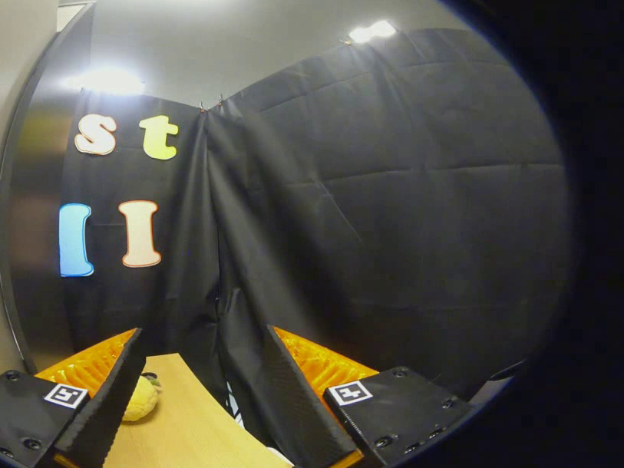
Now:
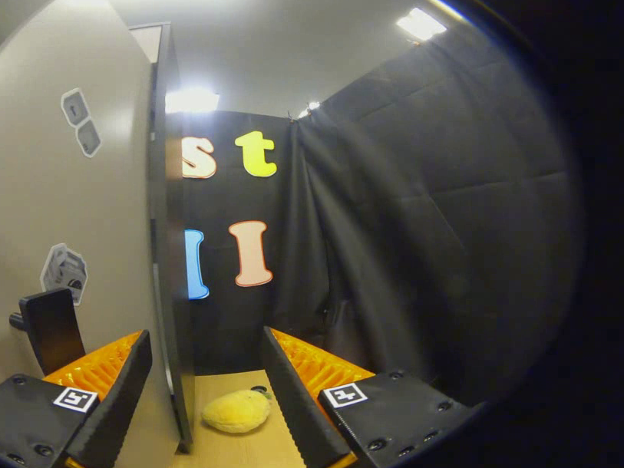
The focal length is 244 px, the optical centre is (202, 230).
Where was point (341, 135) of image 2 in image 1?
[244, 124]
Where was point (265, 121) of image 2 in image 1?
[175, 107]
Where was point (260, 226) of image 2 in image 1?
[151, 207]
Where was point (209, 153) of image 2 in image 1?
[111, 131]
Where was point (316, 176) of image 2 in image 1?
[215, 162]
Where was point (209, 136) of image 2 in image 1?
[114, 116]
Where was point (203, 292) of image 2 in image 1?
[87, 270]
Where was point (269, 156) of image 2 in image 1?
[171, 140]
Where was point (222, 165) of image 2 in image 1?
[121, 144]
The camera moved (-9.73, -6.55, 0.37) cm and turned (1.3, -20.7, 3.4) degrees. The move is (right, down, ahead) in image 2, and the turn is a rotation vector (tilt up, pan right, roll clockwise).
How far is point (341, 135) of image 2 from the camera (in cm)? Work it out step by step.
In image 1: (244, 124)
Lens distortion: too large to triangulate
Depth ≈ 79.4 cm
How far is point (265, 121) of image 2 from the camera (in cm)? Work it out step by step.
In image 1: (175, 107)
Lens distortion: too large to triangulate
Depth ≈ 111.0 cm
